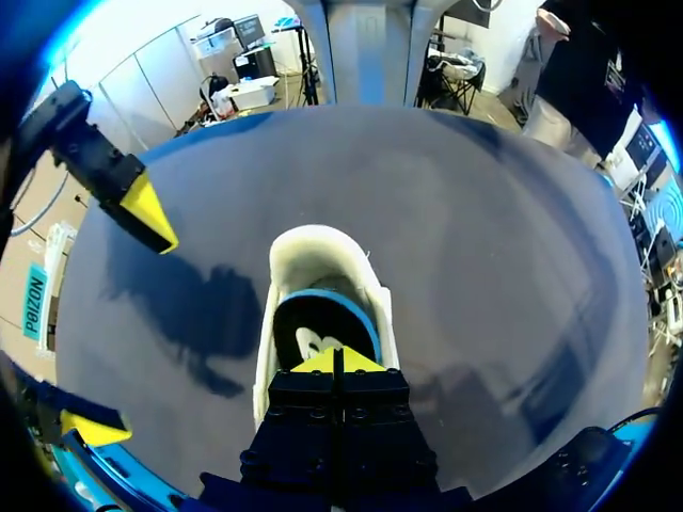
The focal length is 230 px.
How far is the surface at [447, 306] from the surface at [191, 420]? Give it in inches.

The distance is about 11.7 in.

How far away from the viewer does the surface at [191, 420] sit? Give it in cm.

Somewhere near 16.0 cm.

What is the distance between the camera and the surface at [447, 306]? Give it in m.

Estimated at 0.194 m.

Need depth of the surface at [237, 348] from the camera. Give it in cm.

Around 19.3 cm.

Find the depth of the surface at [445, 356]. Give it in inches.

It's 6.9 in away.

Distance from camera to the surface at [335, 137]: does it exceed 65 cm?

no

